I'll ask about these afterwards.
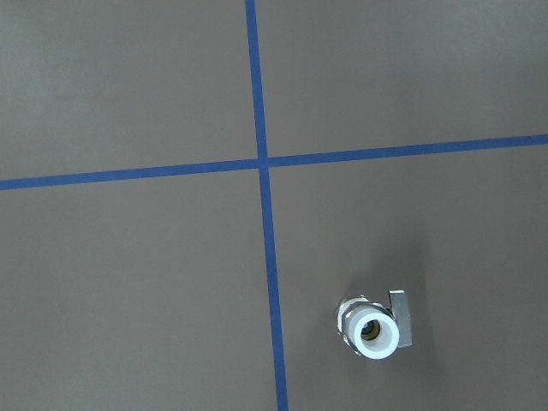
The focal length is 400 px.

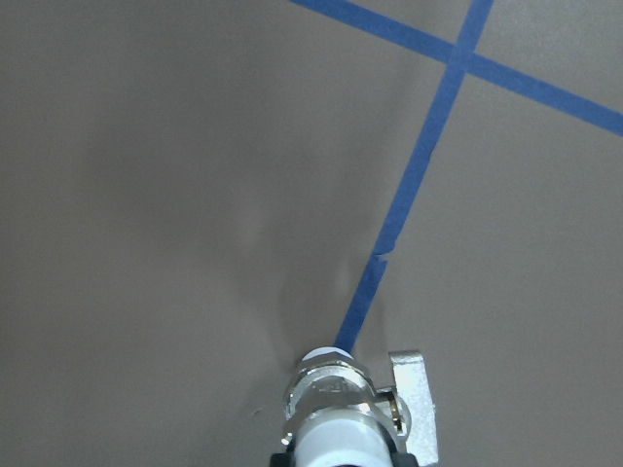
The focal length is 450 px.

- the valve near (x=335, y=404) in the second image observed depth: 170 mm.
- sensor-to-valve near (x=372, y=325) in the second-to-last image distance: 316 mm.
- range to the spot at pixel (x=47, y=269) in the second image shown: 229 mm.
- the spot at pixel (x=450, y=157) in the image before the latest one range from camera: 398 mm.
